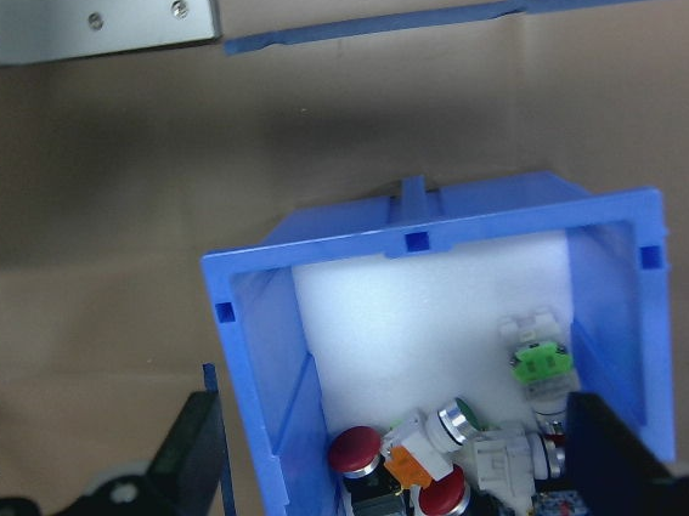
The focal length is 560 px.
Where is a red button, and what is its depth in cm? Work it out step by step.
Location: (354, 449)
Edges: (328, 462), (380, 436)
Span in the image = sqrt((380 - 328)^2 + (462 - 436)^2) = 58 px
Real span ≈ 3.8 cm
Depth = focal length * real span / span in the image = 560 * 3.8 / 58 = 36.7 cm
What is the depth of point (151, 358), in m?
0.444
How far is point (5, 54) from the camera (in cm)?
39.5
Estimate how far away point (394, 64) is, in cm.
36.3
